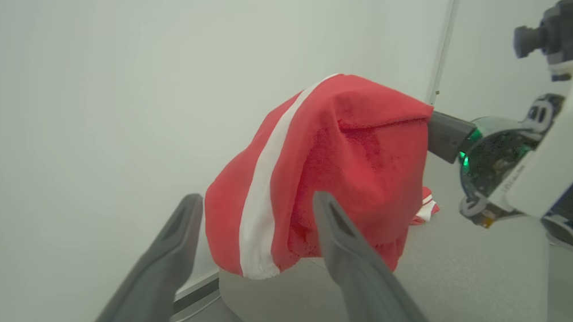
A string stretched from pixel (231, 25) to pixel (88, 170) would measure sixteen inches.
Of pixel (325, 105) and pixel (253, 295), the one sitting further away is pixel (253, 295).
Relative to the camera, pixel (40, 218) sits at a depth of seventeen inches.
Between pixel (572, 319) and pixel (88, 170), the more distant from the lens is pixel (572, 319).
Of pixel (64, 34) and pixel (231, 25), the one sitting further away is pixel (231, 25).
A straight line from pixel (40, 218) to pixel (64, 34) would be twelve inches long.
